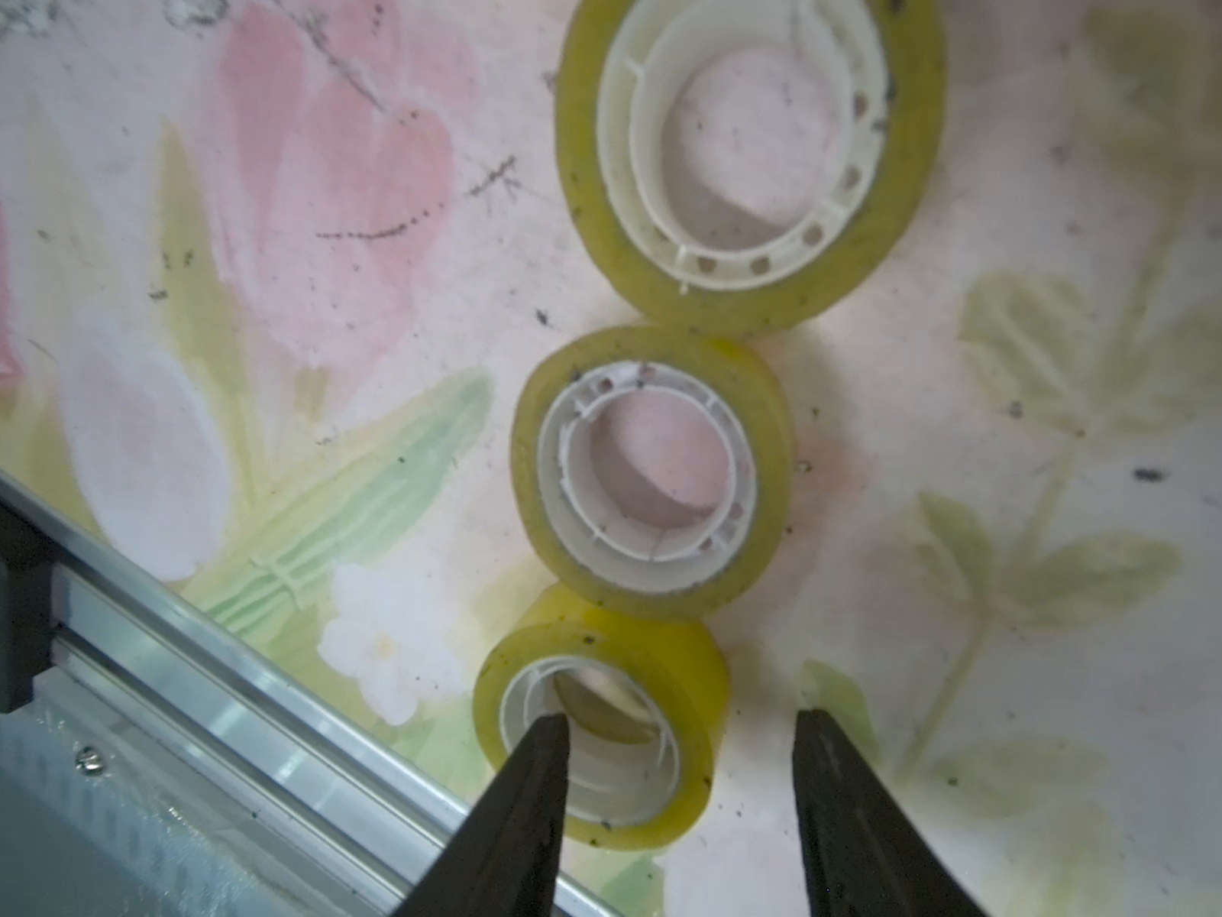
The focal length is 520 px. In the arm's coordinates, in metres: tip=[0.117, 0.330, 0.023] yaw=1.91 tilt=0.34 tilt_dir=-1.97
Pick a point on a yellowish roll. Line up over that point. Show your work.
Yellowish roll: pixel (640, 759)
Going straight down, the gripper lands at: (678, 745)
Error right in the image ≈ -0.009 m
Error up in the image ≈ -0.011 m
Image right, in the arm's axes = (cos(yaw), sin(yaw)) = (cos(1.91), sin(1.91)) = (-0.333, 0.943)
Image up, in the arm's axes = (-sin(yaw), cos(yaw)) = (-0.943, -0.333)
Move = error right × image right + error up × image up = -0.009 × (-0.333, 0.943) + (-0.011) × (-0.943, -0.333) = (0.013, -0.005) m
Target = tip + move = (0.117, 0.330) + (0.013, -0.005) = (0.130, 0.325) m
Distance to move = √(0.013² + (-0.005)²) = 0.014 m
Lined up already (within 0.02 m)? 0.014 < 0.02, so yes
